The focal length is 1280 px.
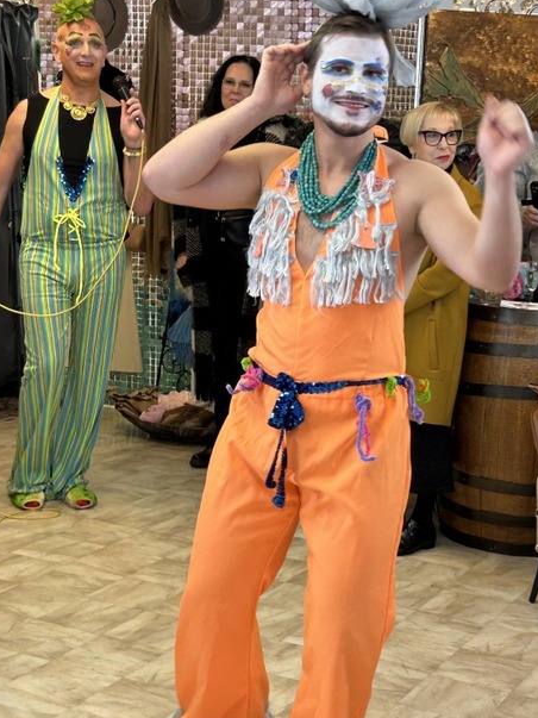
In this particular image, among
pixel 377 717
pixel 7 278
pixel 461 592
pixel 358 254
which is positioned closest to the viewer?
pixel 358 254

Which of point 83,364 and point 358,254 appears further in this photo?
point 83,364

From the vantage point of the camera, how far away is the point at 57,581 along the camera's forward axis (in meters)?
3.90

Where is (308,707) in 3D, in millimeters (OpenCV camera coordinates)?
(77, 672, 2445)

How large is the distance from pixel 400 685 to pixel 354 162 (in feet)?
4.68

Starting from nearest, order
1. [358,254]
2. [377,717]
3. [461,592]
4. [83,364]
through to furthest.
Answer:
[358,254], [377,717], [461,592], [83,364]

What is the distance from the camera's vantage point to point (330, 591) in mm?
2378

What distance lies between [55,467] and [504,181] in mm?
2994

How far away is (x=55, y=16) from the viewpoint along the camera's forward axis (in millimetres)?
6073

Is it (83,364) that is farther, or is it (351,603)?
(83,364)

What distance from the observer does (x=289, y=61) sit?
2410 mm

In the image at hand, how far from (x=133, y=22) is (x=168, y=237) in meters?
1.00

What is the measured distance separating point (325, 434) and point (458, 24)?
3259mm

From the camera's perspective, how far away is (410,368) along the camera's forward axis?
425 cm

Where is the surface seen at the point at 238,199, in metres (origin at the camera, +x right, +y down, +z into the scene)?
(-0.06, -0.32, 2.57)

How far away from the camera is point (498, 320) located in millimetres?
4213

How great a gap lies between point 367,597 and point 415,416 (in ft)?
1.26

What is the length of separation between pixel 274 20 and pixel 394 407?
3.59 m

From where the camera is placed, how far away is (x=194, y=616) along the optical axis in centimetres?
249

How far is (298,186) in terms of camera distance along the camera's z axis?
2471 millimetres

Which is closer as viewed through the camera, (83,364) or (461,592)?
(461,592)

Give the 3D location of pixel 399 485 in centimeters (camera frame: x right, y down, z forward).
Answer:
(25, 24, 246)

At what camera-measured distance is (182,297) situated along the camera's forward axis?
5880mm
